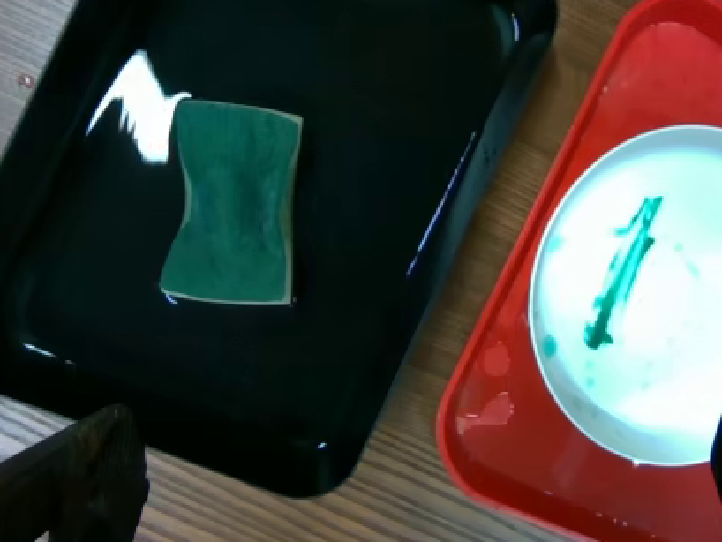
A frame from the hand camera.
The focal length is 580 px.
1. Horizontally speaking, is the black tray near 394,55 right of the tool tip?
no
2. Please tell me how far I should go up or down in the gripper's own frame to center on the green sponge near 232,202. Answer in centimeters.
down by 2.8 centimeters
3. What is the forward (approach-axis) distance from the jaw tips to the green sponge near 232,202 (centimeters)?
16.5 centimeters
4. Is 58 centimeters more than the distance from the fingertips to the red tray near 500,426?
yes
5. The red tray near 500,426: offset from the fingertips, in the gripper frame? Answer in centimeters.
right by 3.9 centimeters, down by 16.2 centimeters, forward by 16.6 centimeters
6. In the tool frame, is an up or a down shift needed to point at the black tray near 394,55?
up
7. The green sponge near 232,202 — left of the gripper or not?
yes
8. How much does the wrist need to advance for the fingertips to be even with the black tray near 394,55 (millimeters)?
232 millimeters
